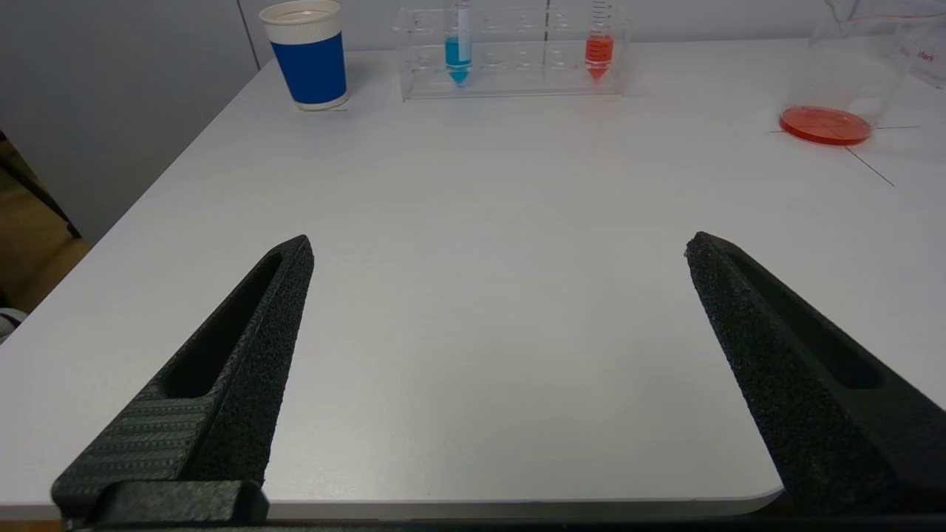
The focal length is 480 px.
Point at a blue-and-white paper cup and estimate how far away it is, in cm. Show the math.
Position in the image: (310, 82)
Opposite edges: (276, 57), (343, 52)
Apparent span = sqrt((343 - 276)^2 + (57 - 52)^2) = 67 px
Physical span: about 6.5 cm
Distance from the camera = focal length * physical span / apparent span = 480 * 6.5 / 67 = 46.6 cm
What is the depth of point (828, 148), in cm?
41.5
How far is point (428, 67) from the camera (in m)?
0.523
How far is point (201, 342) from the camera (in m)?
0.082
